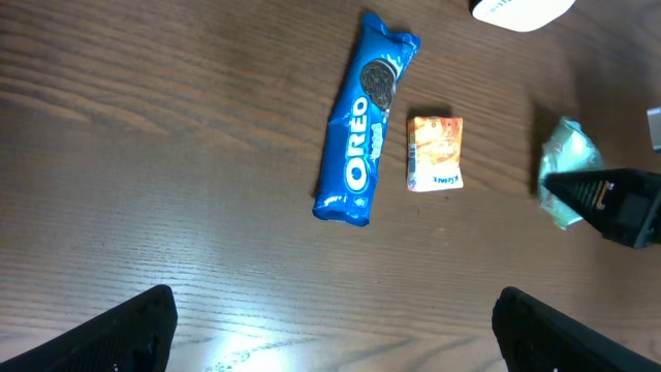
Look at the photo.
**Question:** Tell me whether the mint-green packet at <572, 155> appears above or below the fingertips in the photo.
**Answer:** above

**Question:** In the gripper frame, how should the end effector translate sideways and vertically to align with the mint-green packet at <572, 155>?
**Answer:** right 10 in, down 2 in

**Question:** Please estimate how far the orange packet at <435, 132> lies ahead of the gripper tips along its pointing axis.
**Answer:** 10 in

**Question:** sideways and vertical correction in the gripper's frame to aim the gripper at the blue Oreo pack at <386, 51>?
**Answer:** right 2 in, up 2 in

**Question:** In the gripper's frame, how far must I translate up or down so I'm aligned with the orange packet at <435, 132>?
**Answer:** down 1 in

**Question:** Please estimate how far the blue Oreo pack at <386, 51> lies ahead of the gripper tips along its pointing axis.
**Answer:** 10 in

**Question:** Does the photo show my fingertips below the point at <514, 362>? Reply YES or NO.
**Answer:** NO

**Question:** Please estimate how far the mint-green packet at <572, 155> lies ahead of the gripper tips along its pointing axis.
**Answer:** 11 in

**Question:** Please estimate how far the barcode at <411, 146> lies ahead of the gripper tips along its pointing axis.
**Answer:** 10 in

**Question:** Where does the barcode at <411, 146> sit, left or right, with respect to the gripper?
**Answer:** right

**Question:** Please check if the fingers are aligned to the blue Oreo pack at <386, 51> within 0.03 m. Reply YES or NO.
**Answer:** NO

